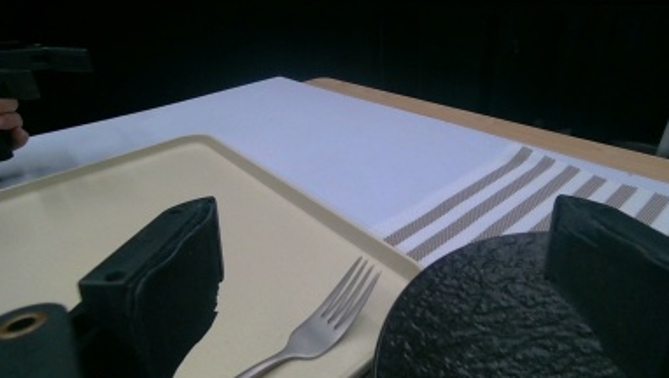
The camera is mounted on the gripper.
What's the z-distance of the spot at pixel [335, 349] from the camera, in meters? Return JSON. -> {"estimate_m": 0.198}
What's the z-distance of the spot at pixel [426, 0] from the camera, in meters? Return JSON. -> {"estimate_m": 1.543}
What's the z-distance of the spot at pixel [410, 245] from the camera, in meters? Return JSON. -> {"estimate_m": 0.270}
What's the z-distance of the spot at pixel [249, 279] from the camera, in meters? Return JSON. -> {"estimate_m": 0.252}
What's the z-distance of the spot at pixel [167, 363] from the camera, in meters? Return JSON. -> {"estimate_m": 0.066}
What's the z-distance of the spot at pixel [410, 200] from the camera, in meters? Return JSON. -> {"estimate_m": 0.322}
